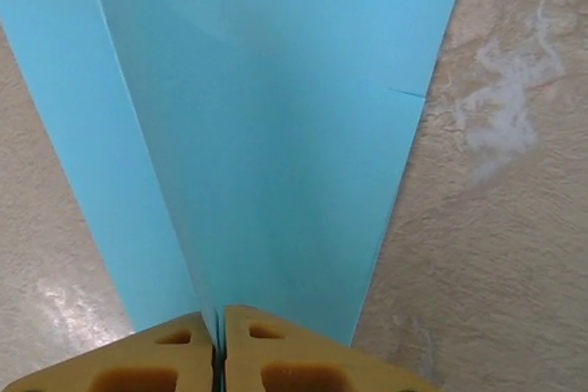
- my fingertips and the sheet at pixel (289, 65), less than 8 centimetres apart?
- yes
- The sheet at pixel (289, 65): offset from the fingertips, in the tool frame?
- 1.2 centimetres to the right / 4.0 centimetres up / 2.8 centimetres forward
